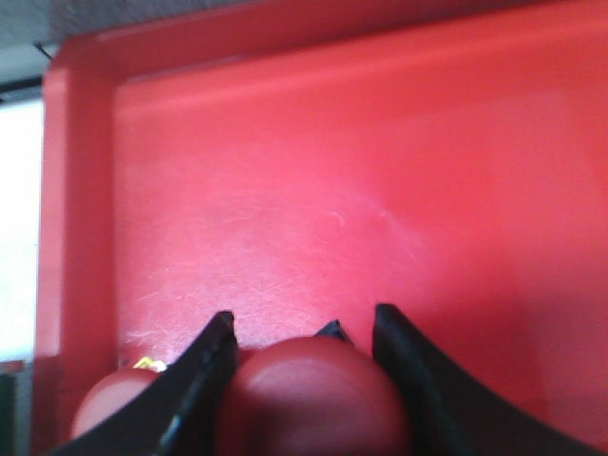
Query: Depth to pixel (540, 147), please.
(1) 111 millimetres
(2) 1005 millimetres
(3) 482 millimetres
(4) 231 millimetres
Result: (4) 231 millimetres
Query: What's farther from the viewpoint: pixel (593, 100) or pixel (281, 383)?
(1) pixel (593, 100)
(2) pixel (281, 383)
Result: (1) pixel (593, 100)
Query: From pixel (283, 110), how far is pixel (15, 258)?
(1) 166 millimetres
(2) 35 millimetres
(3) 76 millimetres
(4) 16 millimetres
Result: (1) 166 millimetres
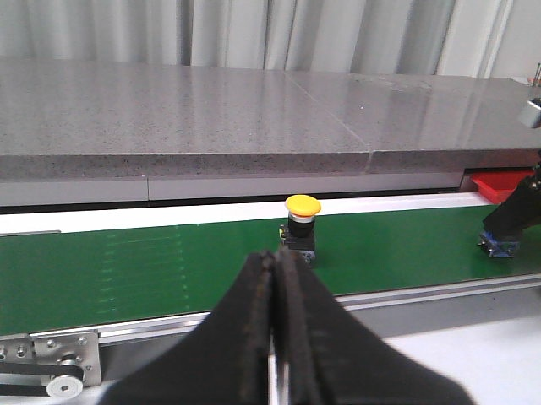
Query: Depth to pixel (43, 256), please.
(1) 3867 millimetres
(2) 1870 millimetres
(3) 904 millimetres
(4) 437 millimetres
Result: (4) 437 millimetres
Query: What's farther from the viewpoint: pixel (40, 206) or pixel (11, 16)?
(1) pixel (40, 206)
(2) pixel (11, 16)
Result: (2) pixel (11, 16)
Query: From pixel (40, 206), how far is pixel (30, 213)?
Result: 19 millimetres
